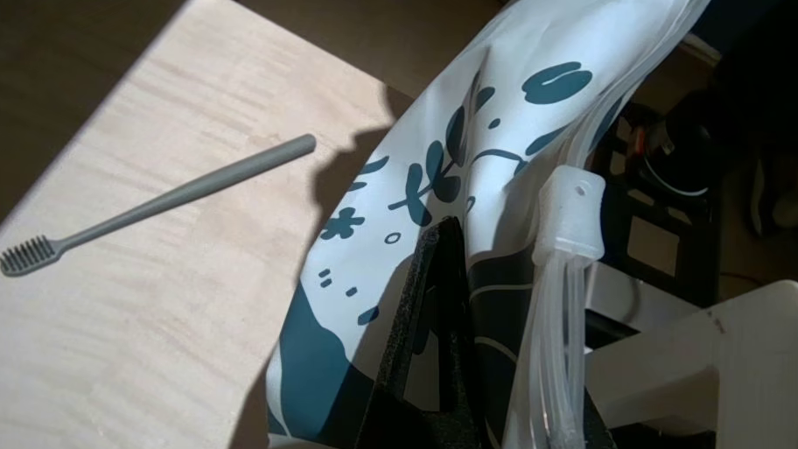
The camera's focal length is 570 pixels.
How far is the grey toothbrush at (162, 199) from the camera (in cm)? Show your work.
Real size ≈ 17.8 cm
Edges: (0, 269), (312, 135)
Apparent size = √((312 - 0)² + (269 - 135)²) = 340 px
Distance = focal length × real size / apparent size = 570 × 17.8 / 340 = 29.8 cm
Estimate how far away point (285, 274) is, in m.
0.324
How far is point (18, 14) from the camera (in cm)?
32.4
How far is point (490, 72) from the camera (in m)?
0.119
